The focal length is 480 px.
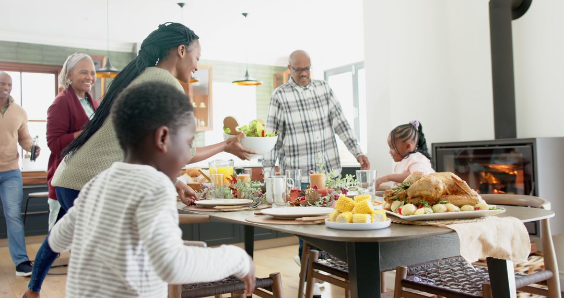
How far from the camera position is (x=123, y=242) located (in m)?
0.84

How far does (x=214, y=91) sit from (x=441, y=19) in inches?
207

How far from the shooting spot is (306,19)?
638 cm

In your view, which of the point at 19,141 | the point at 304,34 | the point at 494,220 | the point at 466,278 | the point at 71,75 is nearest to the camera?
the point at 494,220

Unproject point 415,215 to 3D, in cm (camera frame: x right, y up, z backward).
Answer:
(36, -18, -130)

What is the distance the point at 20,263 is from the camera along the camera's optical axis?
3.78 m

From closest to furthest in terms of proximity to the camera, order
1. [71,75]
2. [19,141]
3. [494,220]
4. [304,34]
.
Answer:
[494,220] < [71,75] < [19,141] < [304,34]

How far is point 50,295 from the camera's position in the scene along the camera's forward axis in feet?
10.5

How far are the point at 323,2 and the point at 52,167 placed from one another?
3.90 metres

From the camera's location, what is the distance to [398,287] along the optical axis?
5.77 ft

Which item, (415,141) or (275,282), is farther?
(415,141)

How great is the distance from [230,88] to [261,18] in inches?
102

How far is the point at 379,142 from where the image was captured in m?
3.67

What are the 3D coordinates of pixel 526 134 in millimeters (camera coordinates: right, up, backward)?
(1816, 111, -3582)

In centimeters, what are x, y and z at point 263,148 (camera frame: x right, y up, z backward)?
(-8, 0, -212)

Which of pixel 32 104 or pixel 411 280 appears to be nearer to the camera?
pixel 411 280

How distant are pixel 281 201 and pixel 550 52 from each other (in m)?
2.57

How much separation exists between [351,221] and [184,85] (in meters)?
7.21

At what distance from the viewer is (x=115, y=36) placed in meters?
7.22

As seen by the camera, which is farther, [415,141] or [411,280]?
[415,141]

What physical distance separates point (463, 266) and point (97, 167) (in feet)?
4.61

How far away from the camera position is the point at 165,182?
85 centimetres

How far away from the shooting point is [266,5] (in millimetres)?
5801
